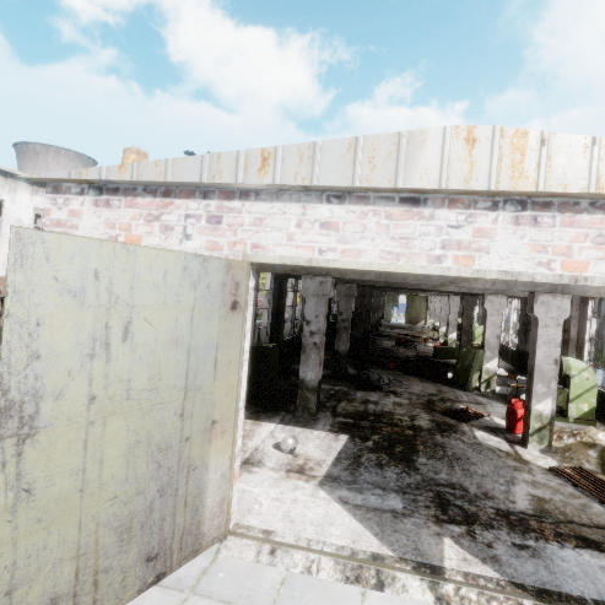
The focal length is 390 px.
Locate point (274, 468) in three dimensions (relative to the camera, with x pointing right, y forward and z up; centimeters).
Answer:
(-53, 783, -324)

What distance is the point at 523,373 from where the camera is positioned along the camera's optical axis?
66.9 ft

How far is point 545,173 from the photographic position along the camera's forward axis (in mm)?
4381

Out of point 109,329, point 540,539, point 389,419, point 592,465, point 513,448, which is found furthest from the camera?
point 389,419

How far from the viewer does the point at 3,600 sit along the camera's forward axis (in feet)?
11.3

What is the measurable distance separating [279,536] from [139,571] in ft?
6.37

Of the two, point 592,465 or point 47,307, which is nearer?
point 47,307

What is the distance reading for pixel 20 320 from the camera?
3.33 metres

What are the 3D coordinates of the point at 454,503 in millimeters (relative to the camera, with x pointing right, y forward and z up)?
(2691, 6885, -3531)

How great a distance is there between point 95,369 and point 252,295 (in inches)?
95.5

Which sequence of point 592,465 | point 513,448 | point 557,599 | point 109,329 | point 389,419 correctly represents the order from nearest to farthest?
point 109,329 → point 557,599 → point 592,465 → point 513,448 → point 389,419

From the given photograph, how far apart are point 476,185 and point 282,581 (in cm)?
541

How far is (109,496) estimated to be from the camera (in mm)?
4134

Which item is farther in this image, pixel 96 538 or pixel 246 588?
pixel 246 588

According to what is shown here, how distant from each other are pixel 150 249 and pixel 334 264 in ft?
7.49

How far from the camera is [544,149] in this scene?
4378 mm

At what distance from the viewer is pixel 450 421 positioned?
1148 centimetres

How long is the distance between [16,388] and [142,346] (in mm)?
1145

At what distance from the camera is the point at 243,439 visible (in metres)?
9.14

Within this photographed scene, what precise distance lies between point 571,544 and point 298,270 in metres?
8.13

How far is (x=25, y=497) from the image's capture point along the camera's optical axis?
3.50 meters

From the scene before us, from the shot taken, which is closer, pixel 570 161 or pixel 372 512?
pixel 570 161

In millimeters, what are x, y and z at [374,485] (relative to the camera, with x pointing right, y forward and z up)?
(1369, 7379, -3405)
